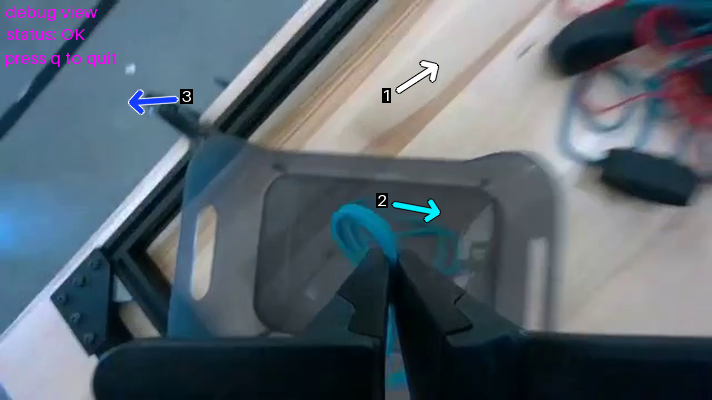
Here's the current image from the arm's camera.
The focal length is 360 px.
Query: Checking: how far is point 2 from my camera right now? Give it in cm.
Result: 25.2 cm
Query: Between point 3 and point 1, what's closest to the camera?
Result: point 1
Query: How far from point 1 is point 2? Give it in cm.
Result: 10.6 cm
